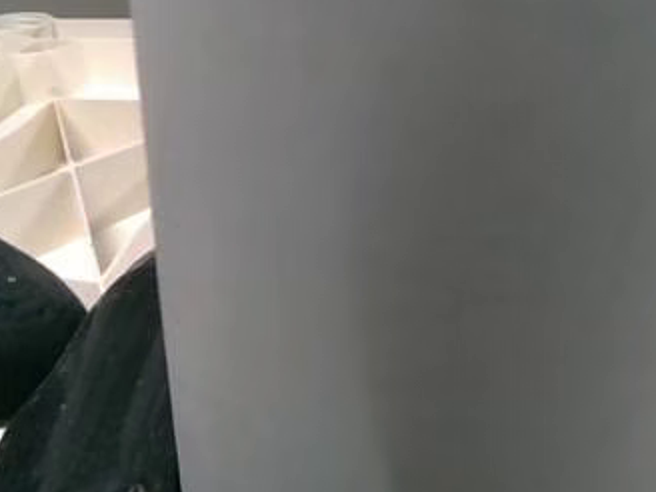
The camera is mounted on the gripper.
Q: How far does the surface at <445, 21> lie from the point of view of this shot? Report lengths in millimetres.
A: Seen from the camera, the surface at <445, 21> lies at a depth of 45 millimetres.
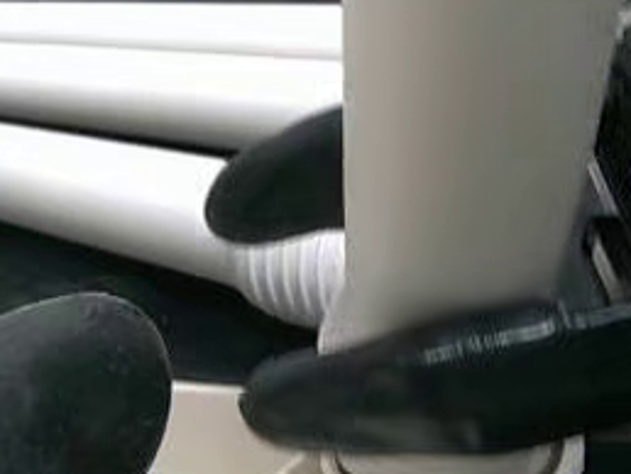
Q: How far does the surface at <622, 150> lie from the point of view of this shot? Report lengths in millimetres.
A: Seen from the camera, the surface at <622, 150> lies at a depth of 174 millimetres.
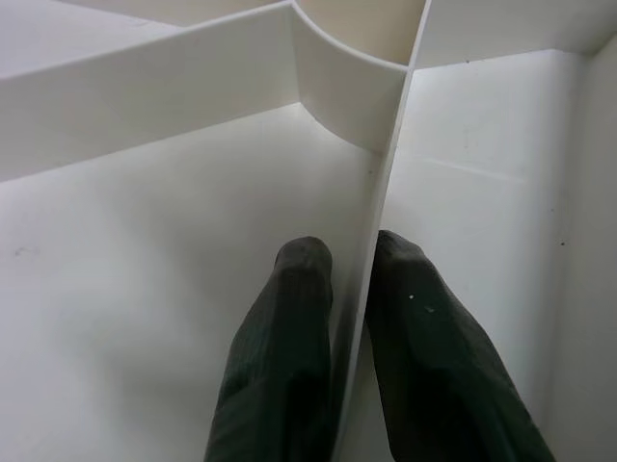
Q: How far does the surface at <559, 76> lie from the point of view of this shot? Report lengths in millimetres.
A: Seen from the camera, the surface at <559, 76> lies at a depth of 126 millimetres.
